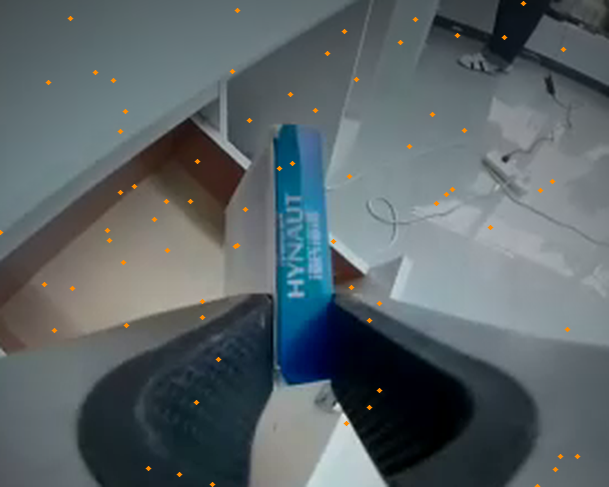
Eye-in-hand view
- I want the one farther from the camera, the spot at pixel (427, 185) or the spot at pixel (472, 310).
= spot at pixel (427, 185)
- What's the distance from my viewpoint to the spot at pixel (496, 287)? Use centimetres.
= 99.4
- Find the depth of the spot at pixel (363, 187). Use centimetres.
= 114.5
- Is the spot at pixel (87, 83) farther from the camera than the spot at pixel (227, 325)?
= yep
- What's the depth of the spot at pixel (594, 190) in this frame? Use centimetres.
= 126.5
